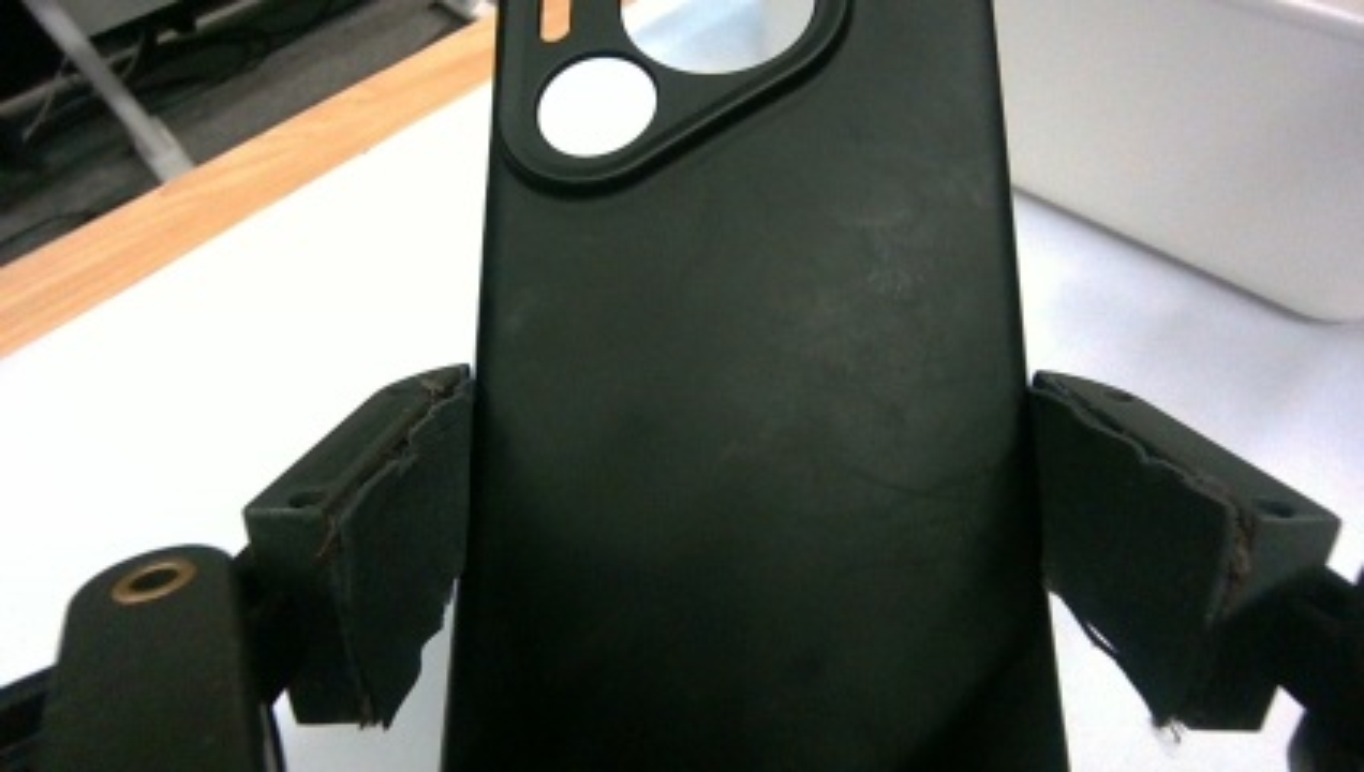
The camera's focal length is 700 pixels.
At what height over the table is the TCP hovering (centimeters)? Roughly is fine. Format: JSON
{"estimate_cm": 10}
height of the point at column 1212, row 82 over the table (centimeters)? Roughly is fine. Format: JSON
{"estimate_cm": 7}
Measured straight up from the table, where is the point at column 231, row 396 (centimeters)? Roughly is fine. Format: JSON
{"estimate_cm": 0}
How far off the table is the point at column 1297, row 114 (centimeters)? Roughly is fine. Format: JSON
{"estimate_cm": 7}
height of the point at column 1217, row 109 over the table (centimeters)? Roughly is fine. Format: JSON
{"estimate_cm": 6}
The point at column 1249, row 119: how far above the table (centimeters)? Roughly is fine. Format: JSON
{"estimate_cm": 6}
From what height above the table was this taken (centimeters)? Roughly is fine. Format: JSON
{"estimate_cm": 20}
